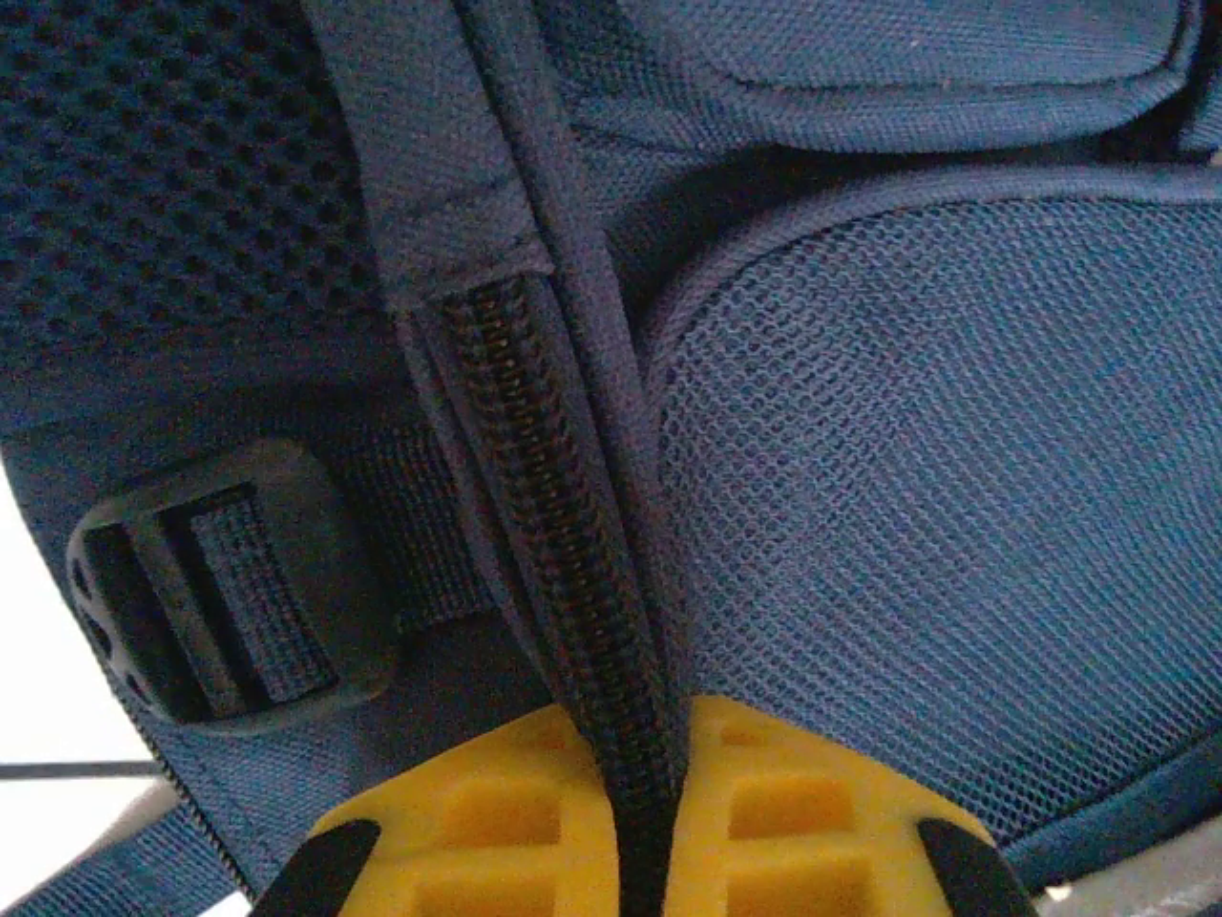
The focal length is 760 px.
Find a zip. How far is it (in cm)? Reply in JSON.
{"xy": [604, 654], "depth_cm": 7.1}
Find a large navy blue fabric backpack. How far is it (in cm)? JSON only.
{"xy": [482, 358], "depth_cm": 6.5}
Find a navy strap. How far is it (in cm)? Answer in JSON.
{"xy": [163, 870], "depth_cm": 14.6}
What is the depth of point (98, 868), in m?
0.143
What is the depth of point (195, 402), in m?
0.088
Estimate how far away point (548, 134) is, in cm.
6.7
